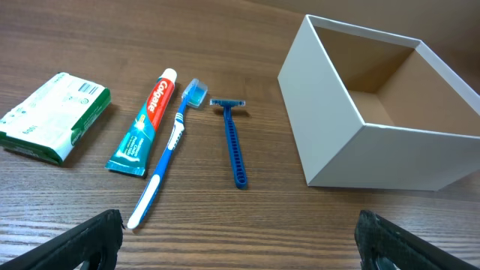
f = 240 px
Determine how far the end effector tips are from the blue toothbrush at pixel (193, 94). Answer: approx. 22.5 centimeters
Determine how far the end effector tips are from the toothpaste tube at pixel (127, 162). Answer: approx. 16.3 centimeters
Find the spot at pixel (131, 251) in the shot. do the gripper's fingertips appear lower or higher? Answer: higher
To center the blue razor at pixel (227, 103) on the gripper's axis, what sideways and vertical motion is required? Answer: left 1.6 centimeters; down 2.3 centimeters
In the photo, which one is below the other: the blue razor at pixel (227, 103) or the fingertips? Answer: the fingertips
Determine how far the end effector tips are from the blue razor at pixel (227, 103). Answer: approx. 21.2 centimeters
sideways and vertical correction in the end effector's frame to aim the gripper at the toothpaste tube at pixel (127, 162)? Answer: left 10.3 centimeters; down 4.7 centimeters
